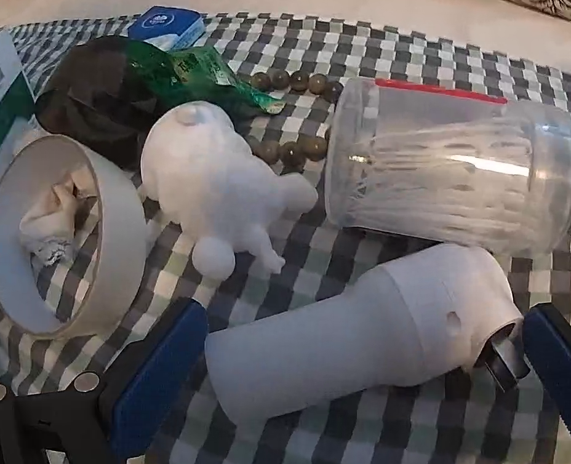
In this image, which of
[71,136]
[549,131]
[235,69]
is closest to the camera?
[549,131]

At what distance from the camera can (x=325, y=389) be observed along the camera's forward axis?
0.350 feet

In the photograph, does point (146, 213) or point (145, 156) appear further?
point (146, 213)

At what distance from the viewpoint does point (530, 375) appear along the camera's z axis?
0.363ft

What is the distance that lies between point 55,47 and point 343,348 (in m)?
0.368

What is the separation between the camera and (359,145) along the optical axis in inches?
4.88

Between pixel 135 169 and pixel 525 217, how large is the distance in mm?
182

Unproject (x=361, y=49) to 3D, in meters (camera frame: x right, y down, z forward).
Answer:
(0.044, -0.114, 0.215)

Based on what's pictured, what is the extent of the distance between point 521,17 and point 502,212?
250 mm

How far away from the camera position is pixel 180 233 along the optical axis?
166 millimetres

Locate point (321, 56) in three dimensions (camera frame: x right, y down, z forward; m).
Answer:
(0.019, -0.109, 0.218)

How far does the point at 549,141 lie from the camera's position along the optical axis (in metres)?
0.101

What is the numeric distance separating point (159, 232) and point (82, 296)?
48 mm

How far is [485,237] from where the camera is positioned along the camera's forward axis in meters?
0.118

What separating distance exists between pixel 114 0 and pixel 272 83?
283 mm

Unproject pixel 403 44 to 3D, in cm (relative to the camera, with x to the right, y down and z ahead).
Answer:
(7.1, -11.8, 21.1)

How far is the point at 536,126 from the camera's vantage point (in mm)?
105

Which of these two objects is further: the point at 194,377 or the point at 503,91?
the point at 503,91

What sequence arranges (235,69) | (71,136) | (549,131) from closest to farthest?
(549,131) → (71,136) → (235,69)

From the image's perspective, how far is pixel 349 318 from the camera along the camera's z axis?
0.107 m

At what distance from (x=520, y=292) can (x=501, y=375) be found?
0.048 meters

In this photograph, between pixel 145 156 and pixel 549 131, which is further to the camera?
pixel 145 156

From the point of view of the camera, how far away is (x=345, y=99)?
123mm
